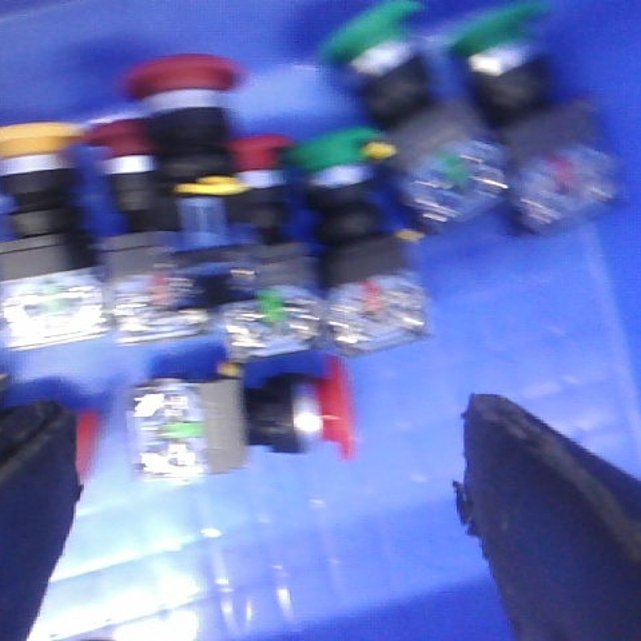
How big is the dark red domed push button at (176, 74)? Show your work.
Actual span: about 3.6 cm
Endpoints: (127, 79), (240, 68)
Span in the image = sqrt((240 - 127)^2 + (79 - 68)^2) = 114 px
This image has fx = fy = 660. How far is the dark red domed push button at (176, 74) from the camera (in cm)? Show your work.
Distance = focal length * actual span / span in the image = 660 * 3.6 / 114 = 20.8 cm
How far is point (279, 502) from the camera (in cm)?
24.7
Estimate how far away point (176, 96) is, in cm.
20.3
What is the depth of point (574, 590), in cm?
8.1
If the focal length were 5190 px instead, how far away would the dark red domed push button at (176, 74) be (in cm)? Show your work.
Distance = focal length * actual span / span in the image = 5190 * 3.6 / 114 = 163.9 cm
